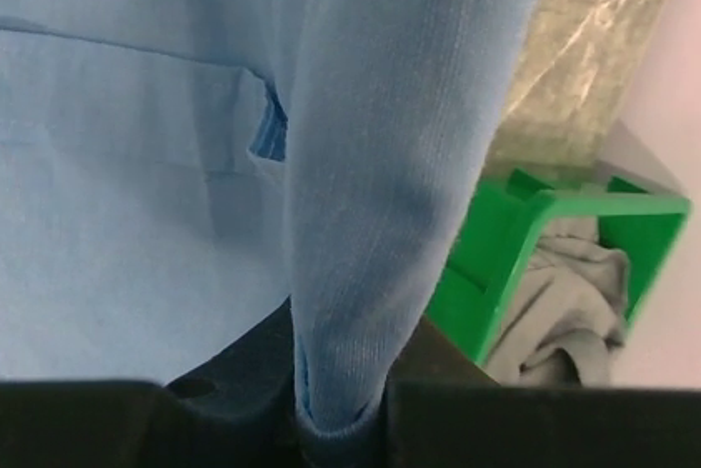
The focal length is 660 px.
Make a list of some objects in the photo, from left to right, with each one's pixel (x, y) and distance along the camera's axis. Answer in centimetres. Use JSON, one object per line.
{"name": "green plastic bin", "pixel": [505, 220], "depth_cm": 35.2}
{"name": "gray cloth", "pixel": [565, 318], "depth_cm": 46.7}

